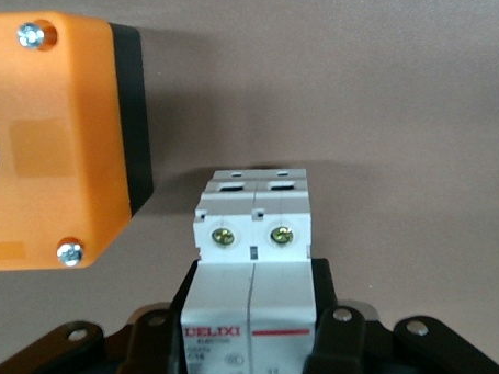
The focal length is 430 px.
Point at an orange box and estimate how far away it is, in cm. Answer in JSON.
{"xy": [42, 160], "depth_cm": 12.1}
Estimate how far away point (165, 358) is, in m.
0.093
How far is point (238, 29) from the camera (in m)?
0.178
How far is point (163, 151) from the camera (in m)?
0.187
